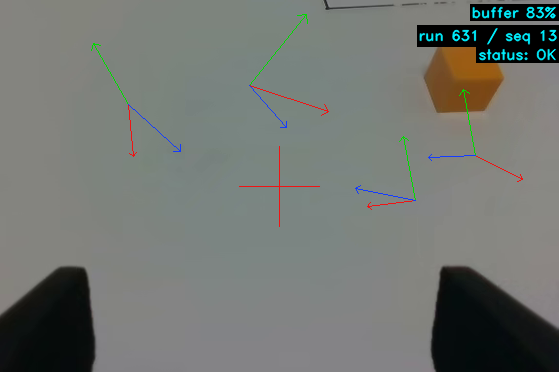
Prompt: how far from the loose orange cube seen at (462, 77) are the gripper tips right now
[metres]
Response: 0.376 m

